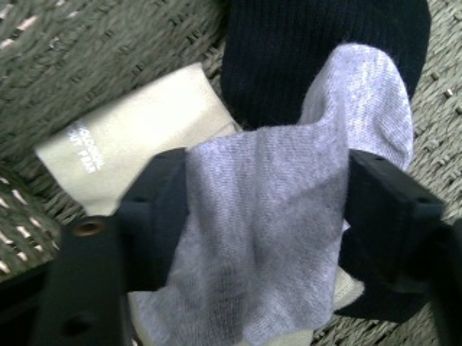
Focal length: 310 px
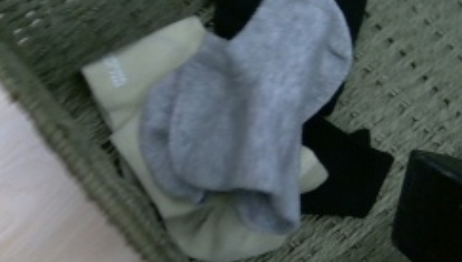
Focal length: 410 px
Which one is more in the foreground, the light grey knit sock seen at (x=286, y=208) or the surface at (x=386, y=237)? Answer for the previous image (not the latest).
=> the surface at (x=386, y=237)
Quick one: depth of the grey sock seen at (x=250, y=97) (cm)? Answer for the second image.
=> 20.1 centimeters
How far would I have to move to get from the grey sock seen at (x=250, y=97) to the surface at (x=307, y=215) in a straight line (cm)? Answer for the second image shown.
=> 9.1 centimeters
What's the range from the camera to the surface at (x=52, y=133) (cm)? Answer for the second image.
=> 13.1 centimeters
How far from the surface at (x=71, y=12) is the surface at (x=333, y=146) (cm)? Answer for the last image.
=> 16.9 centimeters
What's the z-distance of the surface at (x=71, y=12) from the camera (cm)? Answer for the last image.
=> 24.0 centimeters
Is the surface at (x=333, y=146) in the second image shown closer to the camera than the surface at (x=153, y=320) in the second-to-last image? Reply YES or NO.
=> NO
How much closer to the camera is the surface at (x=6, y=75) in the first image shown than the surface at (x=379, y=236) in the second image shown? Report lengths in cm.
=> 11.9 centimeters
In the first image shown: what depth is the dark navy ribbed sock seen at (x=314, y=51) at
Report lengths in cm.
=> 12.1 centimeters
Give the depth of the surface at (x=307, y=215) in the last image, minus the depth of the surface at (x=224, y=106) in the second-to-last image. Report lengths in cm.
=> 11.7 centimeters
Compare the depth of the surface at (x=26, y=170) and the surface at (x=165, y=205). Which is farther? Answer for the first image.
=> the surface at (x=26, y=170)
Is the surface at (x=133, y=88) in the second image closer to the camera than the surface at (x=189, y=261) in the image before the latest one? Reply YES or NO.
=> NO
